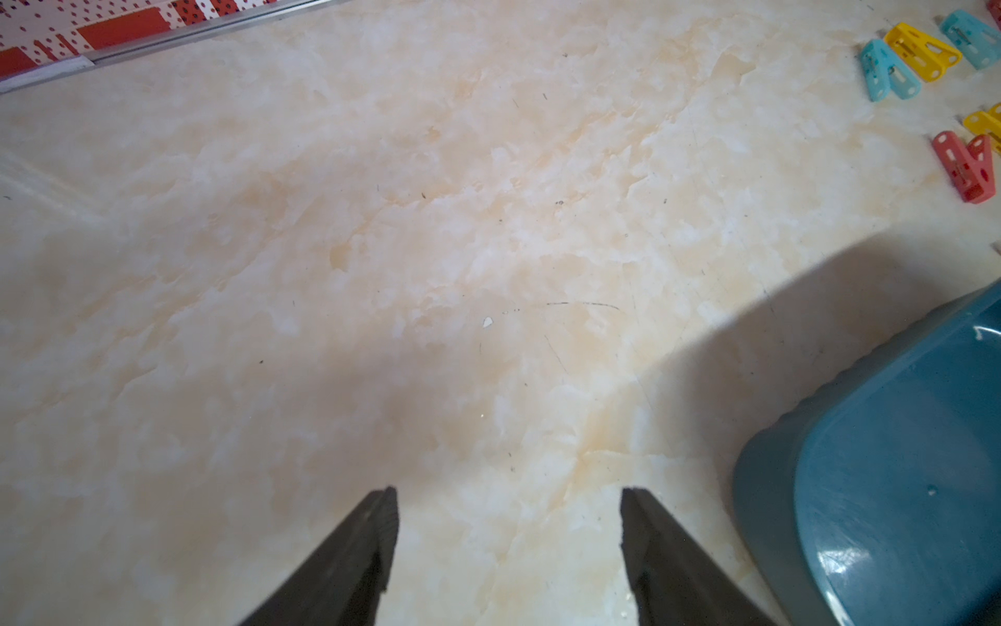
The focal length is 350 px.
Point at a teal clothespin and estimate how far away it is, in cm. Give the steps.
Location: (888, 74)
Opposite edges: (882, 40), (896, 93)
Apparent span = √((896 − 882)² + (93 − 40)²) = 55 px
Actual span ≈ 4.4 cm
Distance from the camera = focal length × actual span / apparent span = 350 × 4.4 / 55 = 28.0 cm
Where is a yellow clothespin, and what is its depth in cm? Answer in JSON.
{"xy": [915, 50], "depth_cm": 29.6}
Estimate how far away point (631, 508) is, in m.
0.089
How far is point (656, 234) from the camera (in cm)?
24.6
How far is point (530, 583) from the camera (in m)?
0.181
